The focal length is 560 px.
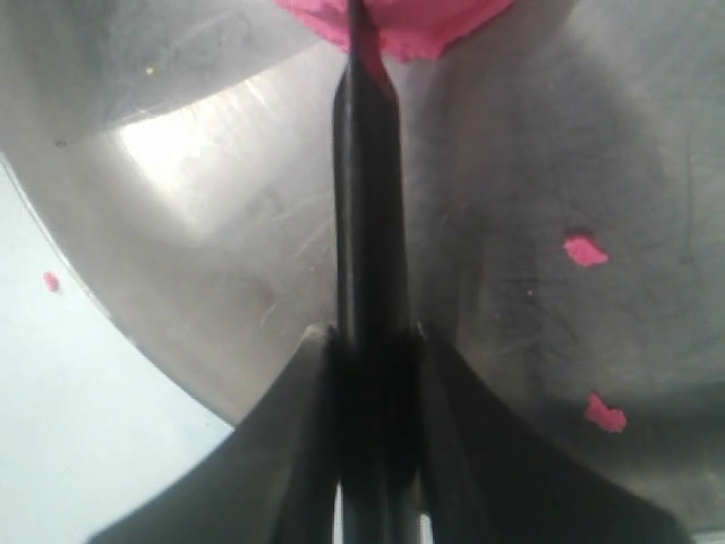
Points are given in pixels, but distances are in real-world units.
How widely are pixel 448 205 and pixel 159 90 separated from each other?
74 mm

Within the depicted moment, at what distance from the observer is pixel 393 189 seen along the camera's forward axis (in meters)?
0.10

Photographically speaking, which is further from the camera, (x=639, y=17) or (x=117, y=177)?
(x=117, y=177)

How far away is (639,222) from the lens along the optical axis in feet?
0.36

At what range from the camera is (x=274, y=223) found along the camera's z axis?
134 millimetres

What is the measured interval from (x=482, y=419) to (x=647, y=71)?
7.0 cm

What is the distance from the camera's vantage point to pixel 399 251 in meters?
0.10

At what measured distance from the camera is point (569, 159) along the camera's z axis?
110mm

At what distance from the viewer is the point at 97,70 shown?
138 mm

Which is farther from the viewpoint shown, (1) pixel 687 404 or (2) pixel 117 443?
(2) pixel 117 443

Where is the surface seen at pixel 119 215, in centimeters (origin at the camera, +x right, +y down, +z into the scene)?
(-6.2, -0.8, 14.3)

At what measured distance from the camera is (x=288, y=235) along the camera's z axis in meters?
0.13

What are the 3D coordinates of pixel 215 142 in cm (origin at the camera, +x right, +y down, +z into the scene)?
(-3.5, -2.5, 13.3)

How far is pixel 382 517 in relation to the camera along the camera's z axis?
0.10 meters

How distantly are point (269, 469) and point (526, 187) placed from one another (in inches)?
2.92

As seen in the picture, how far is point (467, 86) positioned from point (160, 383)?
0.395 ft

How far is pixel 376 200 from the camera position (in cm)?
10.0

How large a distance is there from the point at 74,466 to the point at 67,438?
0.01 meters

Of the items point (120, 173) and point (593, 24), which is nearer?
point (593, 24)

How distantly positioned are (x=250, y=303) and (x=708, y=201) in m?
0.10

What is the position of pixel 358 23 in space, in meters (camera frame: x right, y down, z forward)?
(0.000, -0.038, 0.096)
